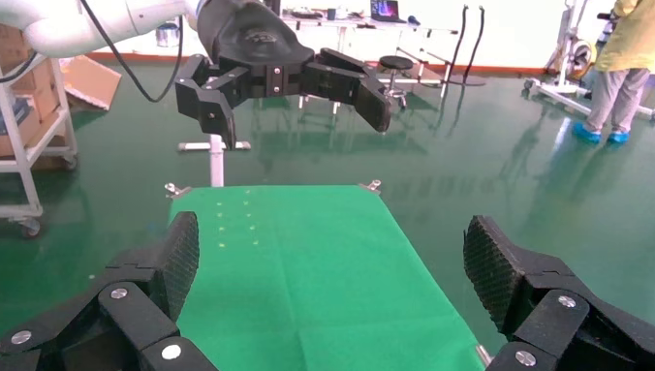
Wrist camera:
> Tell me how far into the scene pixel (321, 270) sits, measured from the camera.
89.1 cm
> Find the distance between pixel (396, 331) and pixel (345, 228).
32.5 cm
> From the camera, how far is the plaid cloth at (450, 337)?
There isn't a plaid cloth in this view.
